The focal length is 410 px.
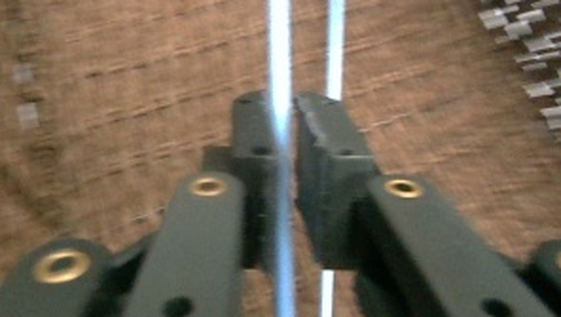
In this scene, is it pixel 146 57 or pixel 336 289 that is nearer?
pixel 336 289

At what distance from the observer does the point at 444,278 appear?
6.0cm

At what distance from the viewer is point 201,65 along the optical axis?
206 millimetres

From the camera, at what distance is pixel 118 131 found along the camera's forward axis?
0.19 m

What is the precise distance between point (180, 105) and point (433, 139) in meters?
0.13

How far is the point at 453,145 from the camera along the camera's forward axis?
8.34 inches

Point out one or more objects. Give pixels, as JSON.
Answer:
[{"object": "hanger", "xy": [281, 50]}]

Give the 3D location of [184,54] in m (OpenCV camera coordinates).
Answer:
(-0.049, -0.053, 0.207)

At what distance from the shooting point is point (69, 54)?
0.20 meters

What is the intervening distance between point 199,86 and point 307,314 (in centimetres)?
11.7

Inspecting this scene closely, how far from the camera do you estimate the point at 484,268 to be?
2.44 inches

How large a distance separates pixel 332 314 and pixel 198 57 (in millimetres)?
137

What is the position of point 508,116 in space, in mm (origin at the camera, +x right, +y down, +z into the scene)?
(119, -22, 223)

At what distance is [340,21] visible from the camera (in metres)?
0.23

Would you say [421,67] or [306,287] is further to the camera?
[421,67]

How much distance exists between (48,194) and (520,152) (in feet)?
0.74

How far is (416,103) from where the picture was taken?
0.712 ft

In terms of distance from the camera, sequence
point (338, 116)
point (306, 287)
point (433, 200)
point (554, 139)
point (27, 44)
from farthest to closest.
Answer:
point (554, 139) > point (27, 44) > point (306, 287) > point (338, 116) > point (433, 200)
